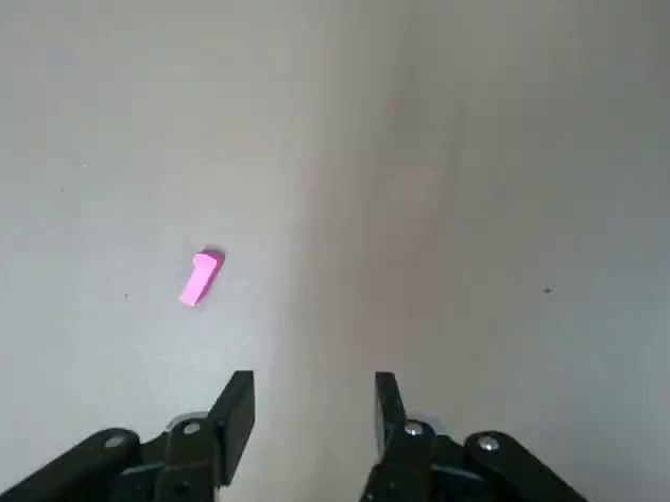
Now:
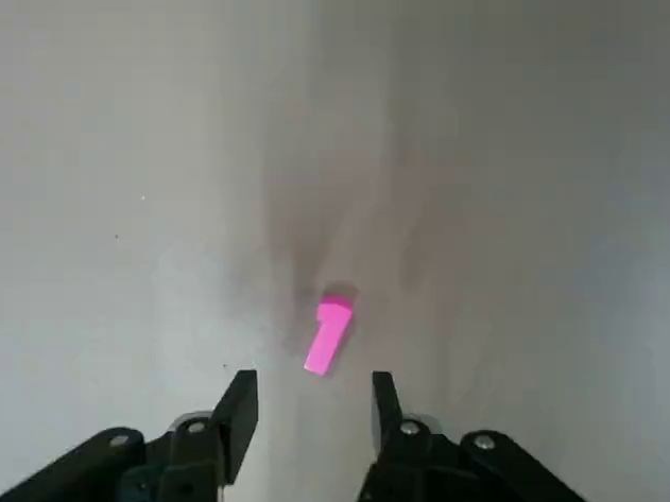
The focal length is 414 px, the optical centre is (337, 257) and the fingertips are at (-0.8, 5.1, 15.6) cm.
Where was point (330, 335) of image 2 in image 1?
[202, 277]
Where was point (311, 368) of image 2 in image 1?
[185, 300]
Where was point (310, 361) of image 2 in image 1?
[185, 294]
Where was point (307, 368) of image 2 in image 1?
[181, 299]
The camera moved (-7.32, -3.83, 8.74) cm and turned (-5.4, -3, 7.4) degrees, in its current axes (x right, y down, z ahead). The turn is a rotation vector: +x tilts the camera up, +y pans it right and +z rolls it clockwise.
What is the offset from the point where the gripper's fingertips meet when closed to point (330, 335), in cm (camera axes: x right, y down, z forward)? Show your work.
In image 1: (202, 277)
Lens distortion: small
Corrected for the turn = (202, 277) rotated by (5.4, 3, -7.4) degrees = (227, 254)
Disparity in x = 227 − 330 = -103 px
Pixels from centre = 227 − 337 = -110 px
Depth = (focal length × move right − pixels from centre × move ahead) ÷ disparity = (414 × (-7.32) − (-110) × 8.74) ÷ (-103) = (-3030.48 − (-961.4)) ÷ (-103) = -2069.08 ÷ (-103) = 20.1 cm
Right of the camera = (x − centre x) × depth ÷ focal length = (330 − 337) × 20.1 ÷ 414 = -0.3 cm
Down from the camera = (y − centre y) × depth ÷ focal length = (335 − 257) × 20.1 ÷ 414 = 3.8 cm
Offset = (right, down, depth) − fingertips = (-0.3, 3.8, 20.1) − (-0.8, 5.1, 15.6) = (0.5, -1.3, 4.5) cm
Would the fingertips close on that exact spot? no
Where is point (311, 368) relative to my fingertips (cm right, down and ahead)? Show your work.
In image 1: (185, 300)
Lens distortion: small
Corrected for the turn = (185, 300) rotated by (5.4, 3, -7.4) degrees = (214, 278)
Disparity in x = 214 − 311 = -97 px
Pixels from centre = 214 − 337 = -123 px
Depth = (focal length × move right − pixels from centre × move ahead) ÷ disparity = (414 × (-7.32) − (-123) × 8.74) ÷ (-97) = (-3030.48 − (-1075.02)) ÷ (-97) = -1955.46 ÷ (-97) = 20.2 cm
Right of the camera = (x − centre x) × depth ÷ focal length = (311 − 337) × 20.2 ÷ 414 = -1.3 cm
Down from the camera = (y − centre y) × depth ÷ focal length = (368 − 257) × 20.2 ÷ 414 = 5.4 cm
Offset = (right, down, depth) − fingertips = (-1.3, 5.4, 20.2) − (-0.8, 5.1, 15.6) = (-0.5, 0.3, 4.6) cm
Would the fingertips close on that exact spot? no
